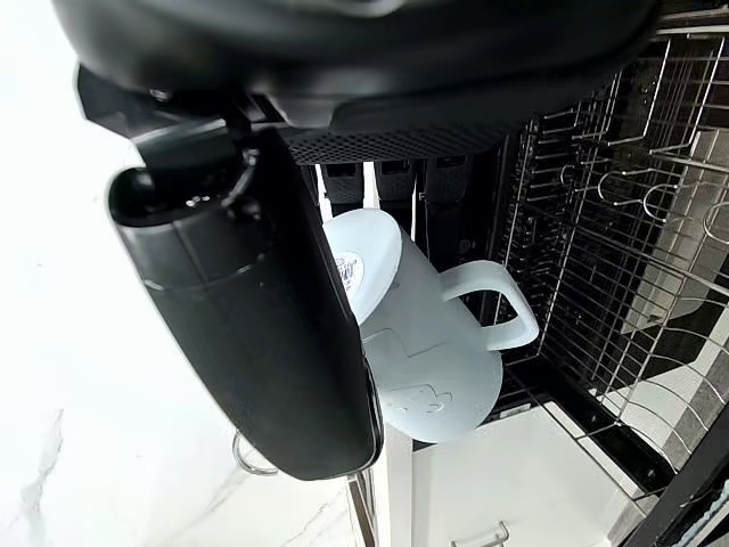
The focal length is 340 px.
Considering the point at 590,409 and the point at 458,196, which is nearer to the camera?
the point at 458,196

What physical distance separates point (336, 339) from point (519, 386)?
1.886 feet

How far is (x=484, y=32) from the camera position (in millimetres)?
45

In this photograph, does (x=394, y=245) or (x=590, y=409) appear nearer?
(x=394, y=245)

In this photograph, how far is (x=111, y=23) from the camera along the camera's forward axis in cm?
4.2

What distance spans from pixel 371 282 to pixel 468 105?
3.07 inches

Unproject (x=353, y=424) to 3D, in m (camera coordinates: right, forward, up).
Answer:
(-0.003, 0.079, -0.033)

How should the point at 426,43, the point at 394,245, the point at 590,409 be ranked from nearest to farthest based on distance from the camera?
the point at 426,43 → the point at 394,245 → the point at 590,409

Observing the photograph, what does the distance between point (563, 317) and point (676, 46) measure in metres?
0.347

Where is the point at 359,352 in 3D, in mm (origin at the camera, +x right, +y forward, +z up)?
(-1, 77, -16)

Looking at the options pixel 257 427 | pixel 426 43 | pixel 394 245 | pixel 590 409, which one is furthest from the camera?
pixel 590 409

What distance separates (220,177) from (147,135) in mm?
11

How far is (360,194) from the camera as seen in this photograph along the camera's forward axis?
0.520 ft

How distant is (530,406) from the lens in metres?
0.579

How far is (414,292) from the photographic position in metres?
0.133

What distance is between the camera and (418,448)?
534 millimetres

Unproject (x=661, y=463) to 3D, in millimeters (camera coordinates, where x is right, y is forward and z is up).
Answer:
(364, 419, -223)

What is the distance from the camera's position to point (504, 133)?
0.079m

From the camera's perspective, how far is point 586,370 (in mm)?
559

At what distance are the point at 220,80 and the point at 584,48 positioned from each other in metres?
0.053

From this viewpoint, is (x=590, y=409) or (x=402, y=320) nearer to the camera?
(x=402, y=320)

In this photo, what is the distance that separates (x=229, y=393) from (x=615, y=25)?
0.087m

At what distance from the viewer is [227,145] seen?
2.07 inches
